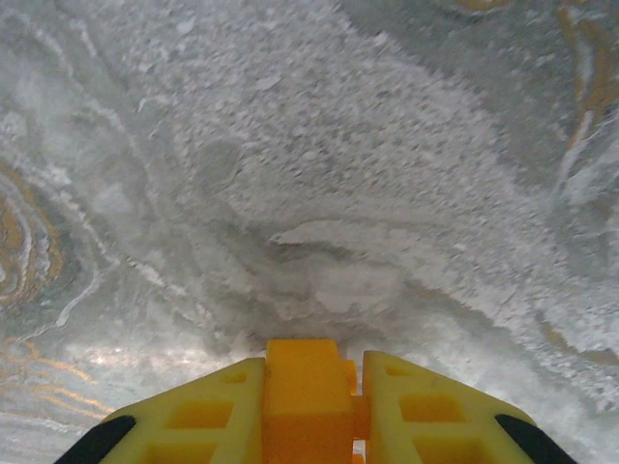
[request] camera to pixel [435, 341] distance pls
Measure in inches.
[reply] 4
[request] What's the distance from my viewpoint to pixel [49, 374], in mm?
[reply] 106
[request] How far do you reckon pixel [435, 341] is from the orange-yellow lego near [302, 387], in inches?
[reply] 2
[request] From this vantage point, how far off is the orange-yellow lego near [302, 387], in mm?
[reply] 82
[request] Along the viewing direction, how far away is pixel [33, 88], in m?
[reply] 0.09
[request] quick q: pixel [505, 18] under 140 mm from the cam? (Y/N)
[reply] Y
